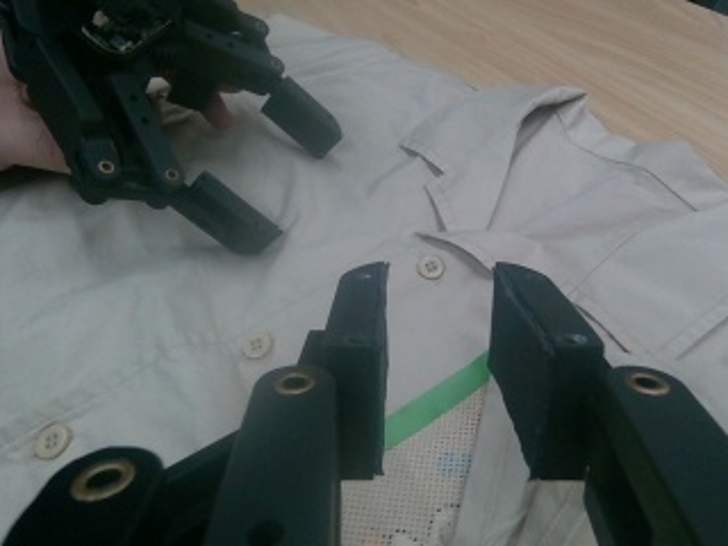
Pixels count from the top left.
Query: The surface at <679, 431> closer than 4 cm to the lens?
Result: No.
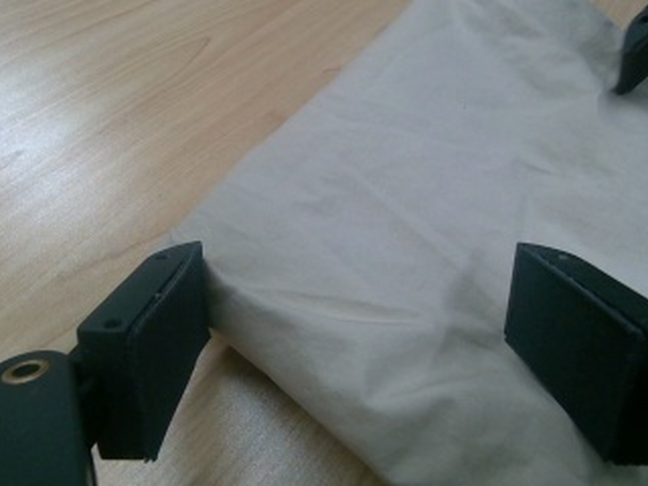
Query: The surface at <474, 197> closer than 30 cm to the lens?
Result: Yes.
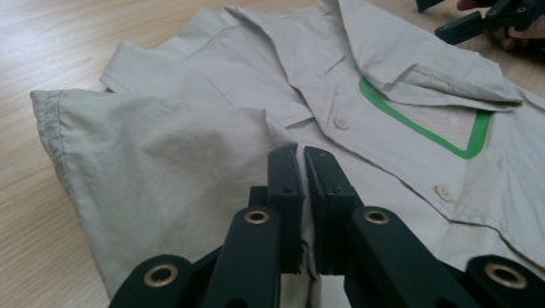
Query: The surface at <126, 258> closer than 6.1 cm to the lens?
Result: No.
